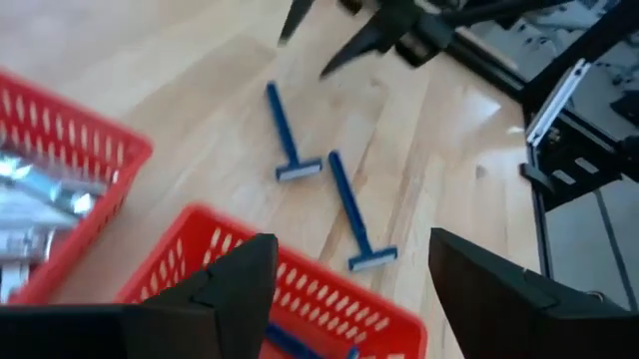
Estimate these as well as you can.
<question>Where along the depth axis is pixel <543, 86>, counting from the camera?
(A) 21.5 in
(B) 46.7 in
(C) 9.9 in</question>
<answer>A</answer>
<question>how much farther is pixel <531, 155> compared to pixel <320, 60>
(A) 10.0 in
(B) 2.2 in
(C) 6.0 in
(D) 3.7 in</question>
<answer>D</answer>
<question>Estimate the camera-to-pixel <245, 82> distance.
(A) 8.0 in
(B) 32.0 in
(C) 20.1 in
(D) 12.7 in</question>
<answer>D</answer>
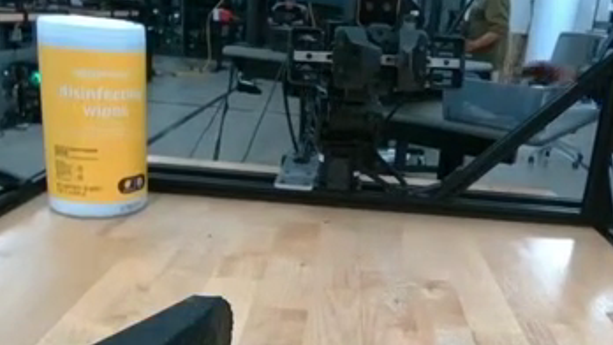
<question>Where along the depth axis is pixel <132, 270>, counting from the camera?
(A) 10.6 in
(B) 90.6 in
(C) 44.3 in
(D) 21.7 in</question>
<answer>D</answer>
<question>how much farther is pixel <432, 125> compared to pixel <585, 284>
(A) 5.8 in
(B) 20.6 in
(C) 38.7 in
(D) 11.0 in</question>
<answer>B</answer>
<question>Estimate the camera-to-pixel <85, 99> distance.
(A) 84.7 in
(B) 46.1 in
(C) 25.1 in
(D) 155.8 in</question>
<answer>C</answer>
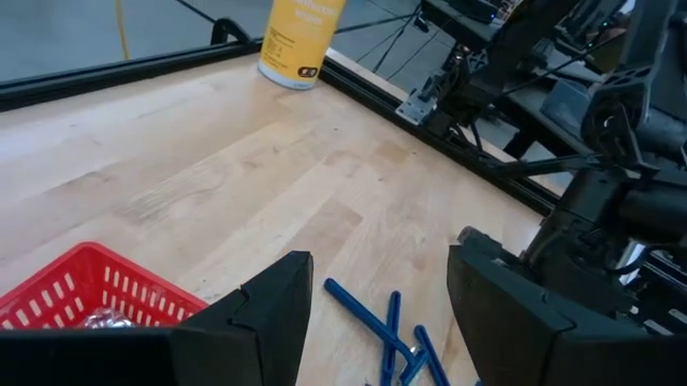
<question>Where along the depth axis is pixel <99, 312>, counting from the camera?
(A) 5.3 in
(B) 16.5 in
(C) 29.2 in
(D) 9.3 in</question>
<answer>D</answer>
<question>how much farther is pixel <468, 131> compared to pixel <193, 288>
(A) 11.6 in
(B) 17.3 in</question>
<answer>B</answer>
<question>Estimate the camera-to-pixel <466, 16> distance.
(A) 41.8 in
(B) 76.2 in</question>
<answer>A</answer>
